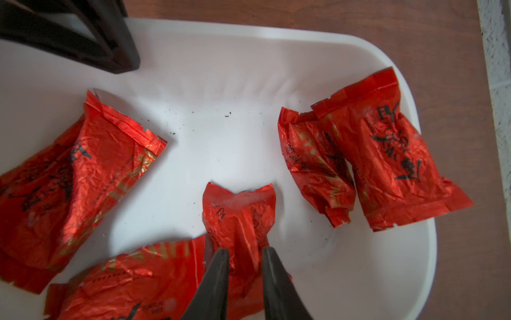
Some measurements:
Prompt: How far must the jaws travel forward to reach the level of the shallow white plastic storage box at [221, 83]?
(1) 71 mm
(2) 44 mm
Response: (1) 71 mm

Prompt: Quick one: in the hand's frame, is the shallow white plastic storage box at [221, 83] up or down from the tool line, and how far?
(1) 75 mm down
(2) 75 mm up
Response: (2) 75 mm up

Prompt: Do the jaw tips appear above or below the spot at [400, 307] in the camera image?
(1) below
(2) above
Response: (2) above

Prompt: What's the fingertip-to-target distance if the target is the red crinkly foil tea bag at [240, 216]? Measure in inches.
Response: 0.8 in.

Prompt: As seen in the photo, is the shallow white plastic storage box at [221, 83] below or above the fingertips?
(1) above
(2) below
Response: (1) above

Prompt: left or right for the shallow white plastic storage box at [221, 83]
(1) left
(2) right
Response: (1) left

